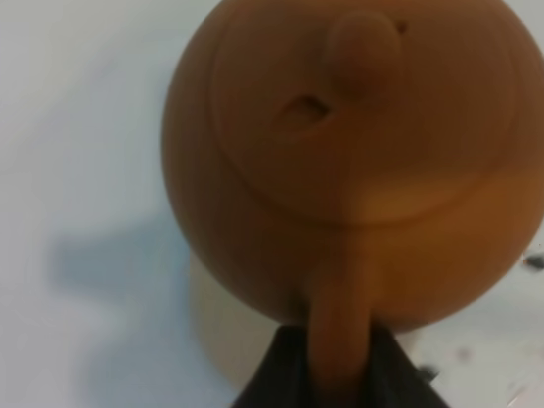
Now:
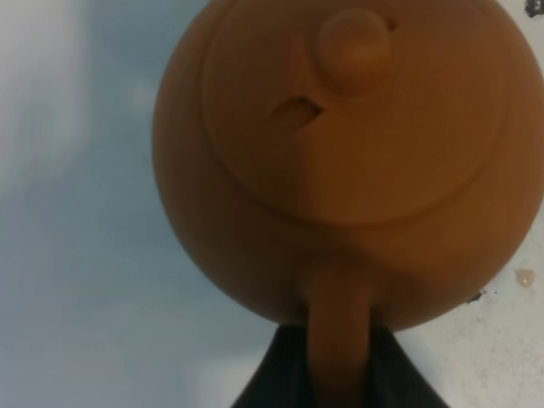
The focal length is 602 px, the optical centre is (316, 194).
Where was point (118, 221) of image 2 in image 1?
[172, 386]
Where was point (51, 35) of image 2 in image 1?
[106, 271]
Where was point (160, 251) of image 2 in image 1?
[204, 400]
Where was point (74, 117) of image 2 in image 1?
[131, 321]
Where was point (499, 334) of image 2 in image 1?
[454, 403]
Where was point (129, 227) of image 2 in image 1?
[180, 388]
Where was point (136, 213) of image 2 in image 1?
[183, 377]
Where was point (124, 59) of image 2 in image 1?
[154, 273]
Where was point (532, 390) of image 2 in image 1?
out of view
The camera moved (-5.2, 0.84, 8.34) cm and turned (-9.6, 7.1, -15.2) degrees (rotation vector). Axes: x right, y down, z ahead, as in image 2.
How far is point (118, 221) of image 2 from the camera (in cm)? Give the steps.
In image 1: (172, 386)
Lens distortion: small
Corrected for the turn = (172, 386) rotated by (9.6, -7.1, 15.2) degrees = (64, 232)
Parallax in x = 64 - 118 = -54 px
Pixels from centre = 64 - 316 = -252 px
Depth = (focal length * move right - pixels from centre * move ahead) / parallax = (602 * (-5.2) - (-252) * 8.34) / (-54) = (-3130.4 - (-2101.68)) / (-54) = -1028.72 / (-54) = 19.1 cm
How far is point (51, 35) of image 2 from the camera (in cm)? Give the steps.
In image 1: (106, 271)
Lens distortion: small
Corrected for the turn = (106, 271) rotated by (9.6, -7.1, 15.2) degrees = (18, 101)
Parallax in y = 101 - 35 = 66 px
Pixels from centre = 101 - 194 = -93 px
Depth = (focal length * move down - pixels from centre * move ahead) / parallax = (602 * 0.84 - (-93) * 8.34) / 66 = (505.68 - (-775.62)) / 66 = 1281.3 / 66 = 19.4 cm
